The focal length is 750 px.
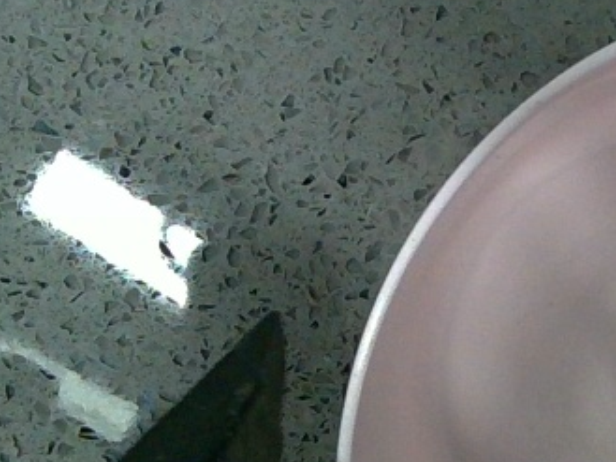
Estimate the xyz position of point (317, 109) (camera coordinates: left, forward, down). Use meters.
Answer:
(-0.002, 0.127, -0.021)

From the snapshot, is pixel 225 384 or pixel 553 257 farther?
pixel 553 257

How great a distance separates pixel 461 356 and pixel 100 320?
0.062m

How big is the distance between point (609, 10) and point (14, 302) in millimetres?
114

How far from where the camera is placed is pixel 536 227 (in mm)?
126

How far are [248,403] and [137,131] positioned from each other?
6.1 centimetres

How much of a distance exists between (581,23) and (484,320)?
0.055m

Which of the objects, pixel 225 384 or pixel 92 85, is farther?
pixel 92 85

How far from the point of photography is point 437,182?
127 millimetres

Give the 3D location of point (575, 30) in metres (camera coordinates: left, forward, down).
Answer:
(-0.046, 0.123, -0.035)

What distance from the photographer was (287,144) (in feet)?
0.420

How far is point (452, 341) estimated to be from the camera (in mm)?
129

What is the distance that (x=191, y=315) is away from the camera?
0.435 ft

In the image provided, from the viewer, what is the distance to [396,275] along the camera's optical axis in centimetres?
8.4

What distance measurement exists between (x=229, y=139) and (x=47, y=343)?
4.6 centimetres

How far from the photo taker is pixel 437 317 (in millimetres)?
125

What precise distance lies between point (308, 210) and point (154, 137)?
2.9 centimetres

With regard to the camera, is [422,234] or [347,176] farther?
[347,176]

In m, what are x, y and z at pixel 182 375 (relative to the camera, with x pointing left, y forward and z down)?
(0.021, 0.134, 0.024)

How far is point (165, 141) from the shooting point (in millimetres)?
129

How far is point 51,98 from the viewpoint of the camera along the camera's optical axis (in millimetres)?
130
